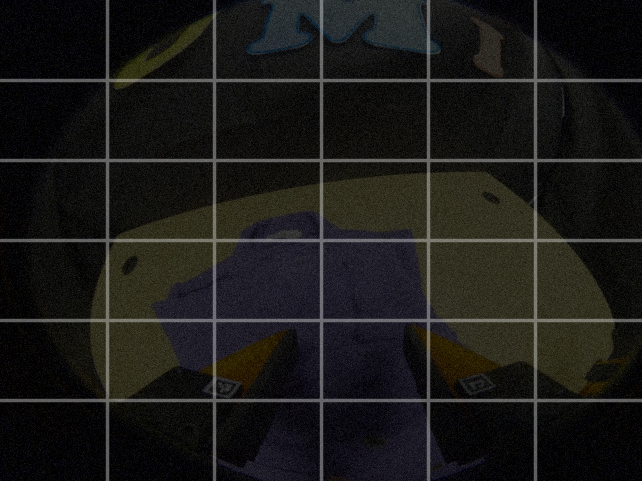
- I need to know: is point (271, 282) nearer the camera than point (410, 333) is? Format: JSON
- {"result": false}
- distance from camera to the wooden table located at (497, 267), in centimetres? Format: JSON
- {"result_cm": 25.9}
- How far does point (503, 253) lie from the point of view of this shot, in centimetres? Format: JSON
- {"result_cm": 27.8}
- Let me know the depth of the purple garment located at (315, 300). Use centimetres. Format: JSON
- {"result_cm": 24.7}
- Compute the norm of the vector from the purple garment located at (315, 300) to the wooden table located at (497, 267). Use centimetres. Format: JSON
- {"result_cm": 29.4}
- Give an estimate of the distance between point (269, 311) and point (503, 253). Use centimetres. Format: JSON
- {"result_cm": 39.7}
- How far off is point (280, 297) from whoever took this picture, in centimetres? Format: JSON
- {"result_cm": 25.9}
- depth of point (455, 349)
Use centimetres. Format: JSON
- {"result_cm": 8.9}
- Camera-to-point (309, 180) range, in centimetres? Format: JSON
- {"result_cm": 49.5}
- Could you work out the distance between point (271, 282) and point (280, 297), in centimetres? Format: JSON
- {"result_cm": 3.2}
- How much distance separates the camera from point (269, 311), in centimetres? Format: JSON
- {"result_cm": 24.5}
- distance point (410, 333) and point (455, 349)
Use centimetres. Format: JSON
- {"result_cm": 3.6}
